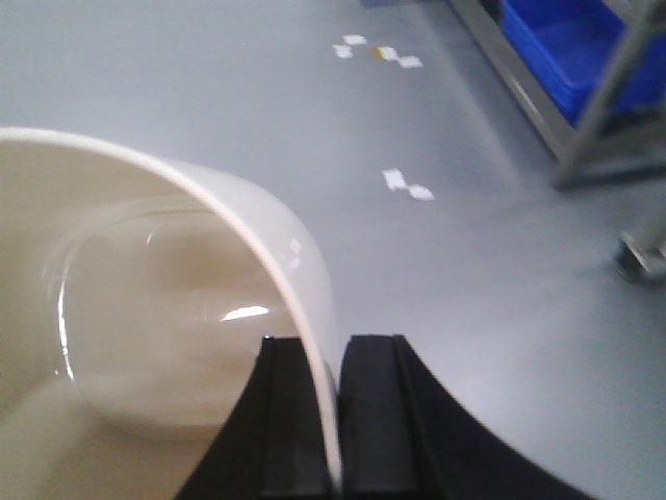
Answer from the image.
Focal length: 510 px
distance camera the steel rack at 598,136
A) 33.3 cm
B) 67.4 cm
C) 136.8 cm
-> C
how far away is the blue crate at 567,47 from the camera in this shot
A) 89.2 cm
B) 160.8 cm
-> B
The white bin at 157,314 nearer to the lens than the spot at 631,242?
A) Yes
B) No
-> A
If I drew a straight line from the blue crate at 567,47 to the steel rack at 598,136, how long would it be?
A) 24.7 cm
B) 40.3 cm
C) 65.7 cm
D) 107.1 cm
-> B
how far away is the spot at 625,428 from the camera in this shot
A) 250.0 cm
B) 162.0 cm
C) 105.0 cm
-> C
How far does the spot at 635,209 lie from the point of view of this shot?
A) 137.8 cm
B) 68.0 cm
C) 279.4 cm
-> A
